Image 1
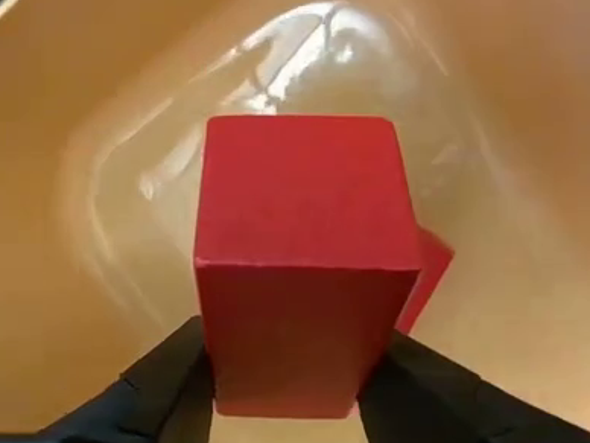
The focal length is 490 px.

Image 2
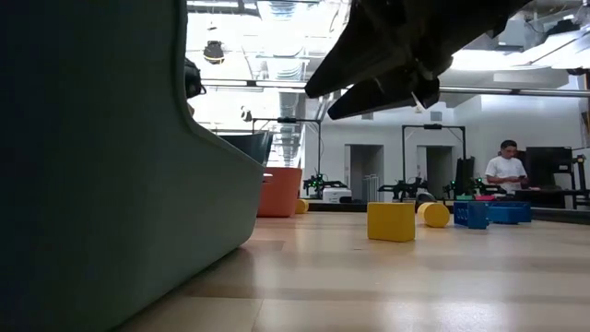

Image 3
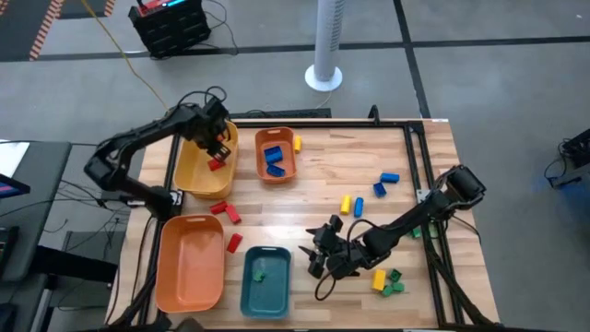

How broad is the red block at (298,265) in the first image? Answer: 3.0 cm
